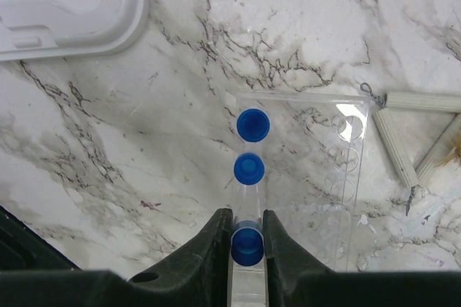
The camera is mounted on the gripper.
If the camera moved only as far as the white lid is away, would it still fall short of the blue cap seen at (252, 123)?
no
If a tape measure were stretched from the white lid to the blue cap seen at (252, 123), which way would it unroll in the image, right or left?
right
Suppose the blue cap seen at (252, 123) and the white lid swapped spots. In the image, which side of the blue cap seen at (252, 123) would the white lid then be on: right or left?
right
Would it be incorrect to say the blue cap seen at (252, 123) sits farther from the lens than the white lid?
yes
